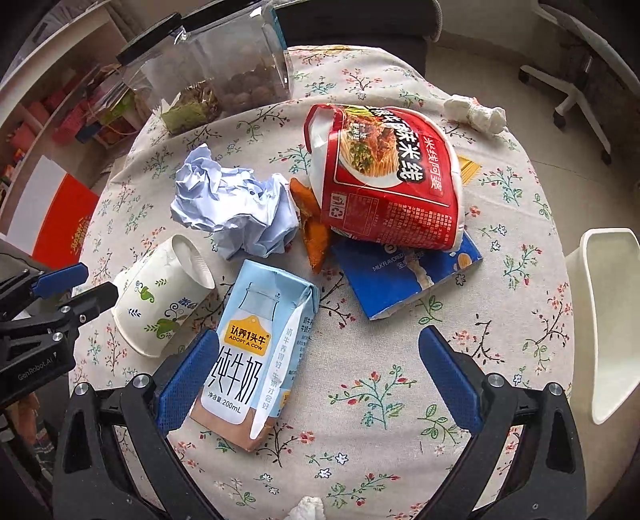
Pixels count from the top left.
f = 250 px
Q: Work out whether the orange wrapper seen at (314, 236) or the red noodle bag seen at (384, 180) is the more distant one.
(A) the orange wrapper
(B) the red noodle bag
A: (A)
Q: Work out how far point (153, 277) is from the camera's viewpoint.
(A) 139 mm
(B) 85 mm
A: (A)
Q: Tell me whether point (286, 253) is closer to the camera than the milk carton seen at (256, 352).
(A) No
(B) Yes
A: (A)
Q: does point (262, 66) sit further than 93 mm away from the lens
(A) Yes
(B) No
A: (A)
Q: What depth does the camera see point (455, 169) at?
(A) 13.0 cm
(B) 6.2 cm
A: (A)
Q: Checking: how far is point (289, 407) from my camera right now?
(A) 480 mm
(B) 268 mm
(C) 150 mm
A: (C)
